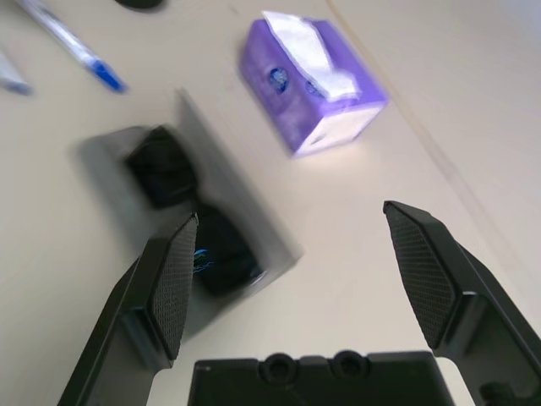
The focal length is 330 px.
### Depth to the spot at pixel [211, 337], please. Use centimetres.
22.3 centimetres.

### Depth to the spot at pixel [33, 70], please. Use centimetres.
25.6 centimetres.

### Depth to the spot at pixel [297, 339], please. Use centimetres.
24.5 centimetres.

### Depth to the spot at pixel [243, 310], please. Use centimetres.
23.9 centimetres.

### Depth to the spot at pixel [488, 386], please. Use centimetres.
7.1 centimetres.

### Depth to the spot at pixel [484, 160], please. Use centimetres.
46.0 centimetres.

